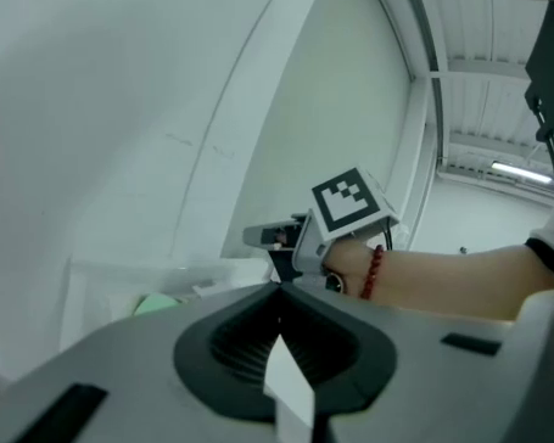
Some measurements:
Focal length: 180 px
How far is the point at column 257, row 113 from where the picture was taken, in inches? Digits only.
11.6
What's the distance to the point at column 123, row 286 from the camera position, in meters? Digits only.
0.209
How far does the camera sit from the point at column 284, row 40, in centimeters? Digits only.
26.0
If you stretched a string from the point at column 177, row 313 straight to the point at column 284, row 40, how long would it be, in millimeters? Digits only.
443
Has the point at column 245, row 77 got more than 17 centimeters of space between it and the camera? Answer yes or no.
Yes.
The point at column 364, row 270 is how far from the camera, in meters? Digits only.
0.169
